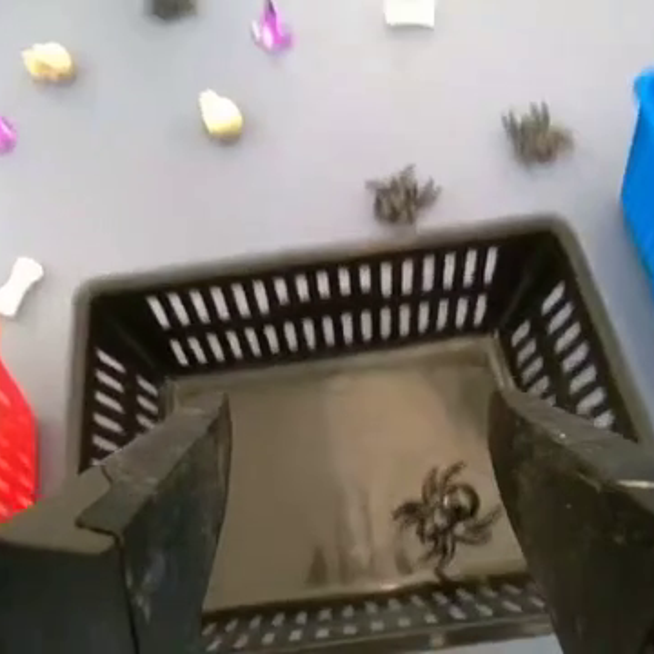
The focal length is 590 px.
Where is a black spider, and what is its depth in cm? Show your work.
Pixel: (445, 513)
Edge pixels: (419, 492), (473, 543)
Span in pixels = sqrt((473 - 419)**2 + (543 - 492)**2) = 74 px
Actual span ~ 2.3 cm
Depth = focal length * actual span / span in pixels = 590 * 2.3 / 74 = 18.3 cm
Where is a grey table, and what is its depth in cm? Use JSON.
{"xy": [177, 200], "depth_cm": 26.4}
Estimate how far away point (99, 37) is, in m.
0.321
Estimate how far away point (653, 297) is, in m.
0.224
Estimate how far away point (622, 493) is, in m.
0.067
